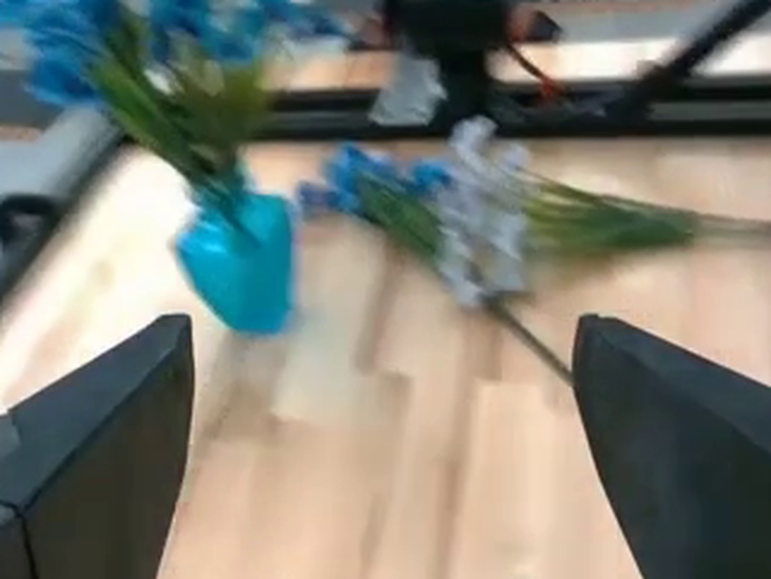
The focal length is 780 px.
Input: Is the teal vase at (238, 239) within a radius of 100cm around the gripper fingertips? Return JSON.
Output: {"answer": true}
